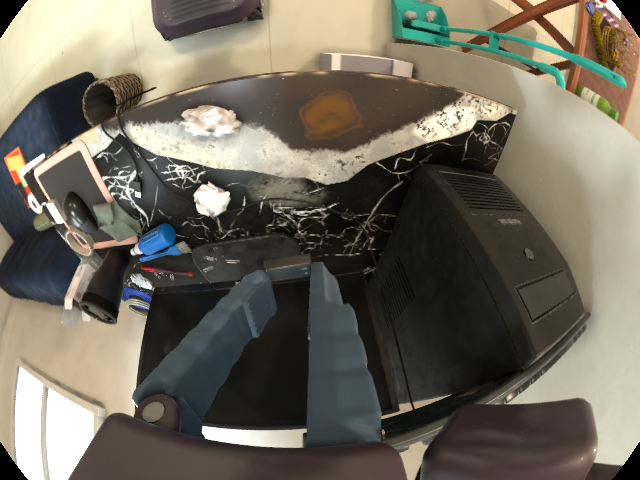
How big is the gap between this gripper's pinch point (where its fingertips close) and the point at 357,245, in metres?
0.29

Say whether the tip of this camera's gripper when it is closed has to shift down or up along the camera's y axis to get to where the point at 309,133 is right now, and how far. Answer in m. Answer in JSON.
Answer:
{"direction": "up", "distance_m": 0.178}

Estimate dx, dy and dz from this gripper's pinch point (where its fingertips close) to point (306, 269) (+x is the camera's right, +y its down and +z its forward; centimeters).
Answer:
(-0.5, -1.3, -1.4)

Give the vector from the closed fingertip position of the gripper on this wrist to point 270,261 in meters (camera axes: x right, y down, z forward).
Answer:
(-0.033, -0.019, -0.018)

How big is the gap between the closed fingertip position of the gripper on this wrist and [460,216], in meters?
0.20

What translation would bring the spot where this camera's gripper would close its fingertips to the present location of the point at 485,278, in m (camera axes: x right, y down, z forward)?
(0.186, 0.006, 0.011)

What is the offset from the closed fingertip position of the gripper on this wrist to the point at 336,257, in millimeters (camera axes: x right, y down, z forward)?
(41, 2, 300)

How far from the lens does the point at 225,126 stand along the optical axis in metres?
0.24

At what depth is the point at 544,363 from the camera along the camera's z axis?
0.13m

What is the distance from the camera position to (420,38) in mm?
624

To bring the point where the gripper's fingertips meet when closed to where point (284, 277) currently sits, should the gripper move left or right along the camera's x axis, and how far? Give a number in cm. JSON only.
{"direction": "left", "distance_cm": 2.3}

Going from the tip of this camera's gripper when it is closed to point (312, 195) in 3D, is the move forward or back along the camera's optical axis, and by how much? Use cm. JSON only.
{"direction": "forward", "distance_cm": 16.9}

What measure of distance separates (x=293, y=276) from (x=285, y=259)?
0.02 metres

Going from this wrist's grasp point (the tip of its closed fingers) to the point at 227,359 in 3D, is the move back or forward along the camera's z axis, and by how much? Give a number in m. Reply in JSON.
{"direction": "back", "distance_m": 0.077}

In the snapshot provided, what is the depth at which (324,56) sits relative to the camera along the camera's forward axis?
2.178ft

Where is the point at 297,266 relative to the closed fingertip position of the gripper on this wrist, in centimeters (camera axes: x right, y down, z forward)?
(-1.2, -1.6, -1.8)

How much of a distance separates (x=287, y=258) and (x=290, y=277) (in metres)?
0.02

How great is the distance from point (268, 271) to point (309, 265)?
1.26 inches

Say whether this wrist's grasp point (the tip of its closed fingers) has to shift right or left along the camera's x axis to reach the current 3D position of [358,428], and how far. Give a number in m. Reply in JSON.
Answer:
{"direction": "right", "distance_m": 0.016}

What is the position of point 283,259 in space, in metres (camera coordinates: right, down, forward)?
(-0.028, 0.015, 0.174)
